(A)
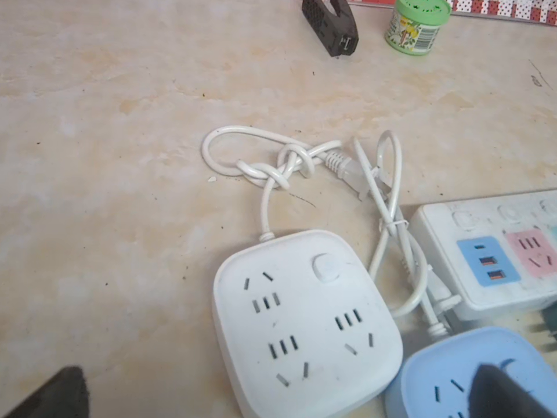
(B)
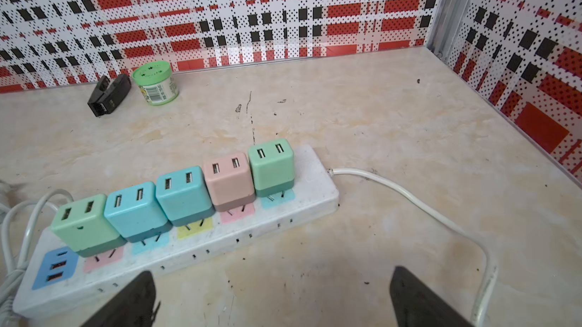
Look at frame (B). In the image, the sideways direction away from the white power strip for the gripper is right.
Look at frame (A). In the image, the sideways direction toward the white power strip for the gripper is right.
